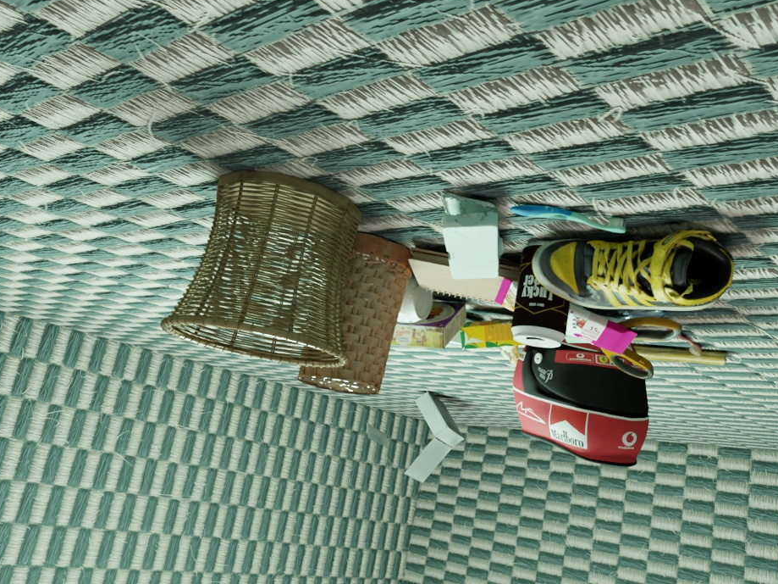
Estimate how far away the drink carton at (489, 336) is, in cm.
141.6
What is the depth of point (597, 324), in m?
1.147
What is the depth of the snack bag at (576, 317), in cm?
108.0
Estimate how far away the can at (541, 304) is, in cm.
101.4
